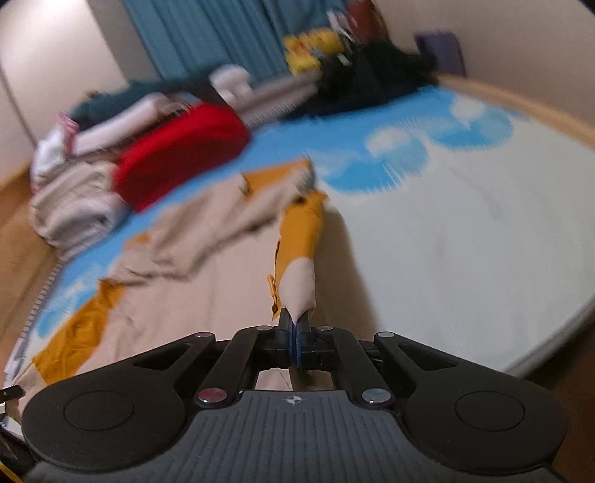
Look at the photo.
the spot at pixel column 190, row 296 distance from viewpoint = 0.475 m
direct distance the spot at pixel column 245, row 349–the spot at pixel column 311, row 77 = 1.523 m
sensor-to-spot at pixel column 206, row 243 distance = 0.559 m
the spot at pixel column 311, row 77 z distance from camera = 1.274 m
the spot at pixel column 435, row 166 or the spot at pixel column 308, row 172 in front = the spot at pixel column 435, row 166
